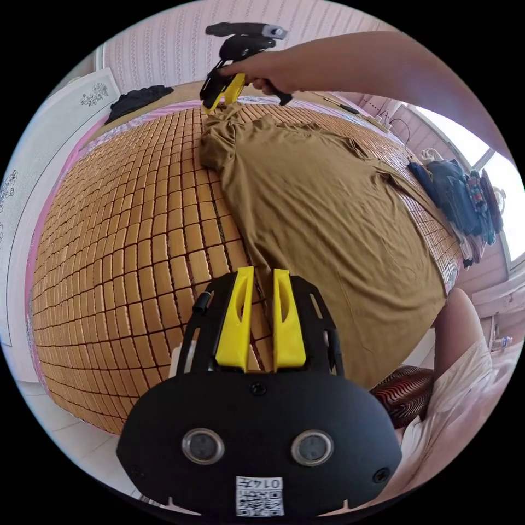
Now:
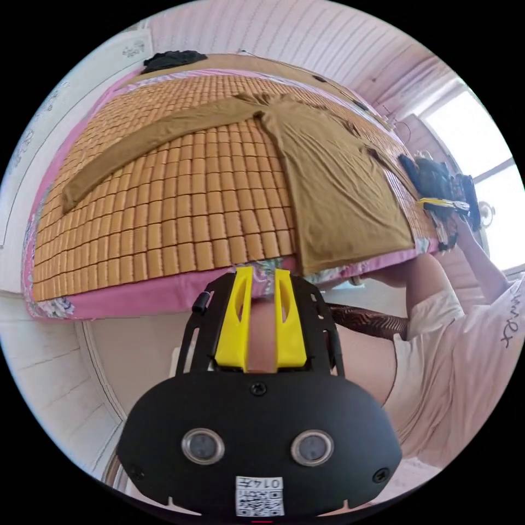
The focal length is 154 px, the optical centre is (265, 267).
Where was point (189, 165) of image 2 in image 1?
[128, 315]
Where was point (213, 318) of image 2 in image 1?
on the gripper
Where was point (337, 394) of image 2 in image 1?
on the gripper
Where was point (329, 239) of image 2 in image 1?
hidden
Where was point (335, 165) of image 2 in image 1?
[349, 237]
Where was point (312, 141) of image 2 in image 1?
[308, 200]
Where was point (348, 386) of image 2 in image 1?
on the gripper
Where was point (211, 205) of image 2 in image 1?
hidden
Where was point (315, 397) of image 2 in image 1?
on the gripper
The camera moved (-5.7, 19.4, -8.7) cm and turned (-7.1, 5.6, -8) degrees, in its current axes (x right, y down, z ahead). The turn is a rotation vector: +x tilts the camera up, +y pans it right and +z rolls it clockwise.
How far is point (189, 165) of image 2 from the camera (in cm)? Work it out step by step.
Match in image 1: (128, 315)
Lens distortion: too large to triangulate
Estimated depth ≈ 21.4 cm
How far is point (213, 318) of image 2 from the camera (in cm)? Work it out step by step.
Match in image 1: it moves with the camera, so can't triangulate
Estimated depth ≈ 7.6 cm
